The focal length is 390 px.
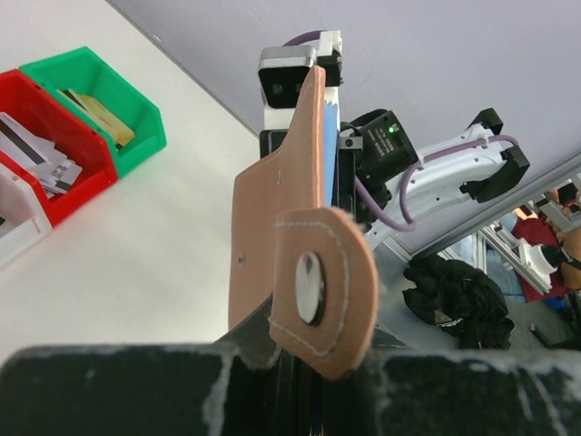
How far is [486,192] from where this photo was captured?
528 mm

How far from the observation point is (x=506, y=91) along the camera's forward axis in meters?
0.71

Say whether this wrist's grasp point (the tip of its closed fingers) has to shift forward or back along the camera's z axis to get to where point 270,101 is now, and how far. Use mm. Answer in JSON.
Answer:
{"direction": "forward", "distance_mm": 152}

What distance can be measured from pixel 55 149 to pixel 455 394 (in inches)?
25.30

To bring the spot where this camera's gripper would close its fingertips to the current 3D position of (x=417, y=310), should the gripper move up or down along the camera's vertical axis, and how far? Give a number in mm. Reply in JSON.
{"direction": "down", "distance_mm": 189}

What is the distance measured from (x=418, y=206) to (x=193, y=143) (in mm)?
435

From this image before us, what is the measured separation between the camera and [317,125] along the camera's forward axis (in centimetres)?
10.3

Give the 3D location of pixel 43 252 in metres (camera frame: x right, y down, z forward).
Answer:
(-0.307, 0.044, 0.506)

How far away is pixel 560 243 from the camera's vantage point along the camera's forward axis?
4.537ft

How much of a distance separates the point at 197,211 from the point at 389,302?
45.9cm

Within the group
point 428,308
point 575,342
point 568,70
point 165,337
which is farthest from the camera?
point 575,342

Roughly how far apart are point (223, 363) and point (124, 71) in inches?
32.56

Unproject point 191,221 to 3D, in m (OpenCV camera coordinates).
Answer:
(-0.163, 0.005, 0.659)

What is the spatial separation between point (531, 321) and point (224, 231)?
11.372 feet

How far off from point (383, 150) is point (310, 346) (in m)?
0.31

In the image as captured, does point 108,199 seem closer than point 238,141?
Yes

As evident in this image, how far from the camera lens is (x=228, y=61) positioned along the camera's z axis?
35.09 inches

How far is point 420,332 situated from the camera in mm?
859

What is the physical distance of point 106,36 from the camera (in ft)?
2.53

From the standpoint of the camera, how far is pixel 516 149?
0.47 meters

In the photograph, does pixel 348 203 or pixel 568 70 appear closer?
pixel 348 203

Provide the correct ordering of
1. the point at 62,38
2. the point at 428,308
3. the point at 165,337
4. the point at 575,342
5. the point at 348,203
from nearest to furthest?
the point at 348,203
the point at 165,337
the point at 62,38
the point at 428,308
the point at 575,342

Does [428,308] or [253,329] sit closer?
[253,329]

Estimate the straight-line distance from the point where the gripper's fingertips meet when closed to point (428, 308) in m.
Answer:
0.80

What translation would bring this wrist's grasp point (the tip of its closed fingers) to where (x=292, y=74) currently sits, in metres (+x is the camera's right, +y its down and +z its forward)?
(-0.006, -0.121, 0.131)

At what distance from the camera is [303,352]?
64mm

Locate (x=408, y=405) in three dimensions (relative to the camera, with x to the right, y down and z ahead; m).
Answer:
(0.010, 0.015, 0.031)
